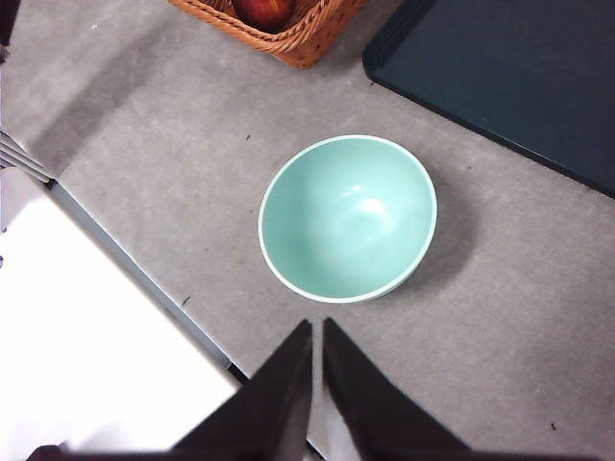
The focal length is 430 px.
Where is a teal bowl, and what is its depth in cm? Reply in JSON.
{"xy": [347, 216], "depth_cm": 33.8}
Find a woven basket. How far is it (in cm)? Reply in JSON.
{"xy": [314, 24], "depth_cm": 34.8}
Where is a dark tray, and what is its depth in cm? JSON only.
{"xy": [520, 71], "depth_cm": 34.2}
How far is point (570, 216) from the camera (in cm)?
29.6
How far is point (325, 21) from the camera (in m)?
0.353
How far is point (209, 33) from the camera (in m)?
0.470
